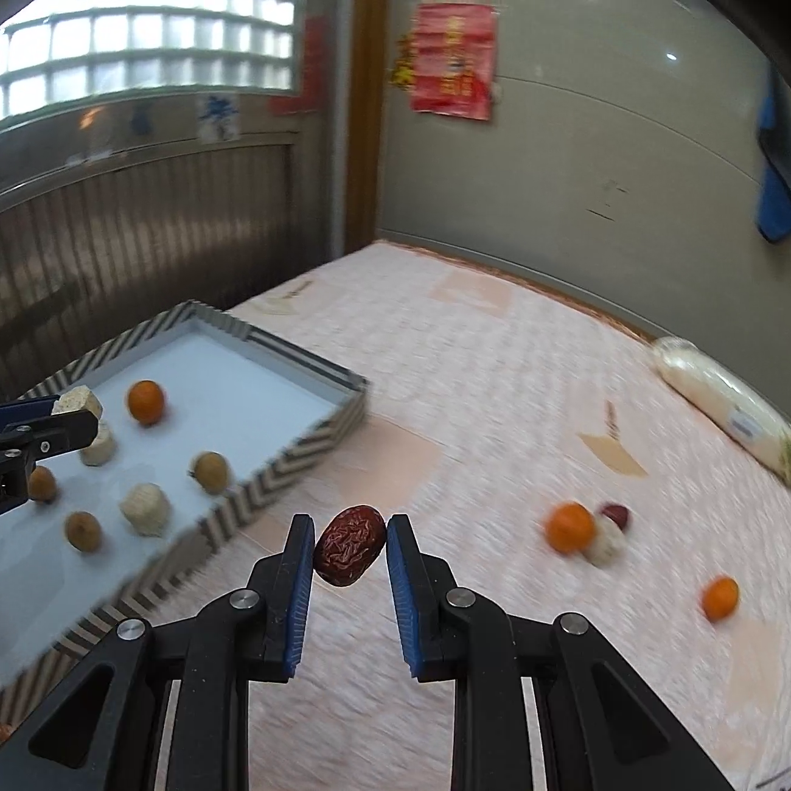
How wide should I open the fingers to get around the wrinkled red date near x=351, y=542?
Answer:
about 18 millimetres
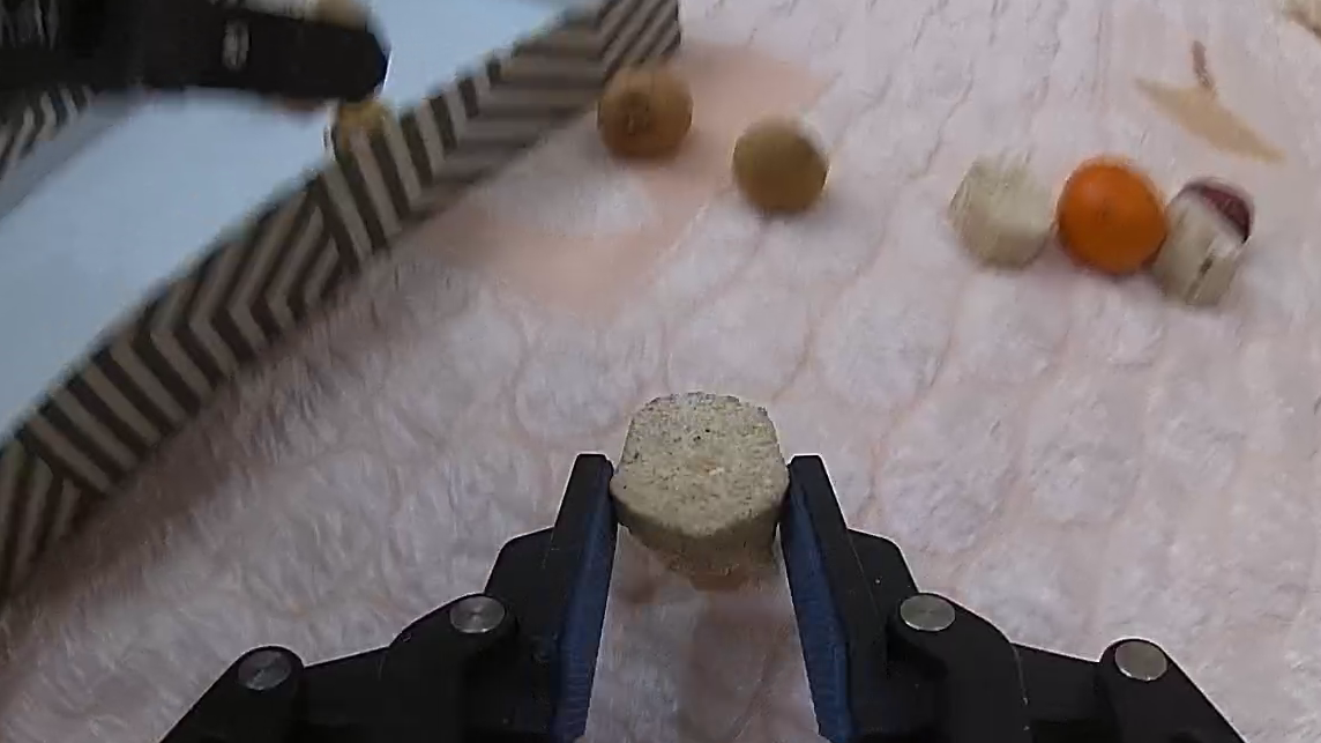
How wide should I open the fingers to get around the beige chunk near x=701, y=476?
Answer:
about 27 millimetres
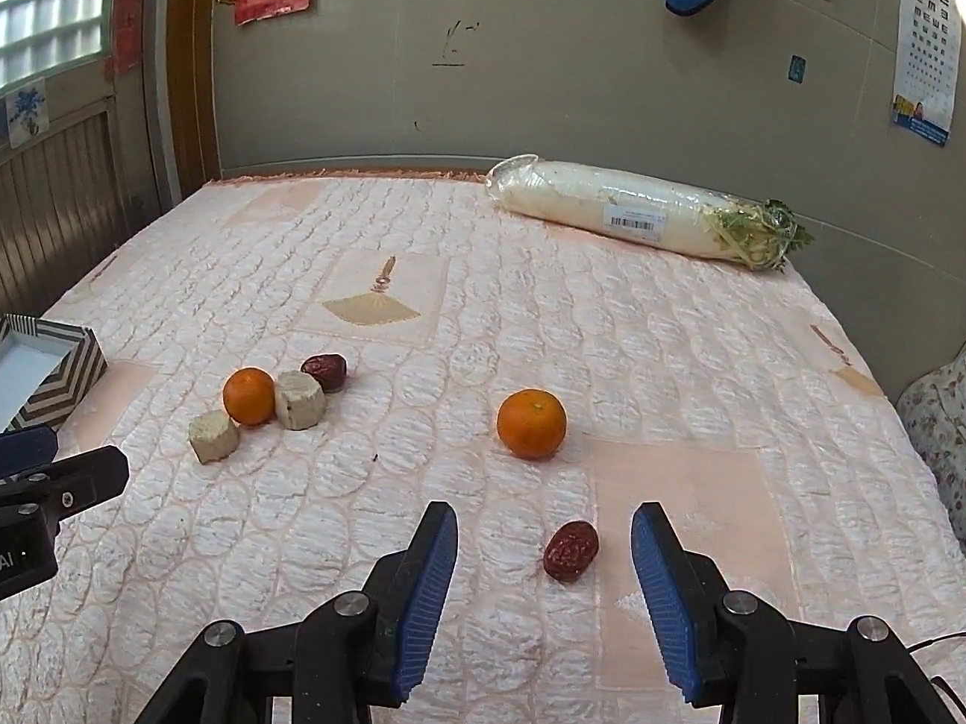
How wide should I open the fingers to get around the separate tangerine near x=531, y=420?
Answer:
about 34 millimetres
